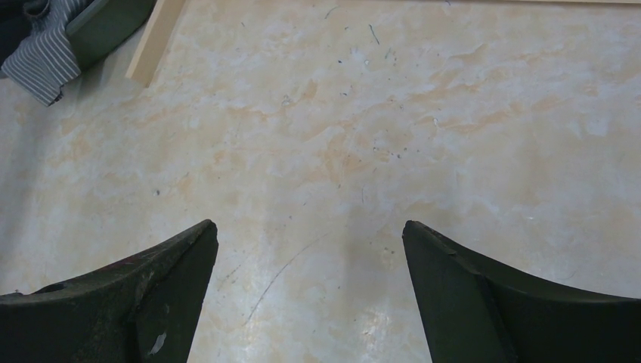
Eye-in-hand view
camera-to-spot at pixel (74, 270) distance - 36.8 cm
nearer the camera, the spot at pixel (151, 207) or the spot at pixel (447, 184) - The spot at pixel (447, 184)
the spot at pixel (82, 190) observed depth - 39.2 cm
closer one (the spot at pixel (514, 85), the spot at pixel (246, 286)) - The spot at pixel (514, 85)
